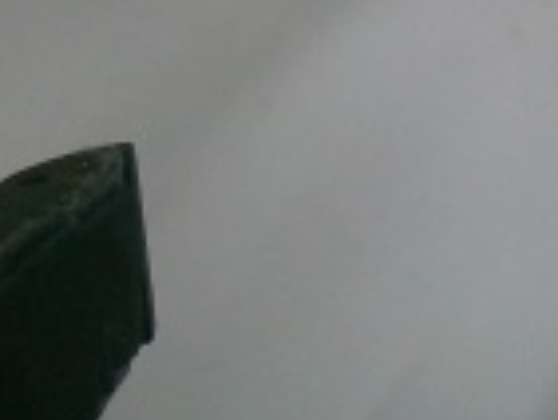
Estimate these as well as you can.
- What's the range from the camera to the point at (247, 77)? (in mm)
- 187 mm or so.
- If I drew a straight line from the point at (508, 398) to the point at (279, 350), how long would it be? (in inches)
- I'd say 1.6 in.
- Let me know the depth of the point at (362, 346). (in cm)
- 15.3 cm, roughly.
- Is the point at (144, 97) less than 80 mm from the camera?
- no
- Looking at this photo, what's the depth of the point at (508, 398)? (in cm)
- It's roughly 14.6 cm from the lens.
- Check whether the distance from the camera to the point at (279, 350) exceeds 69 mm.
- yes
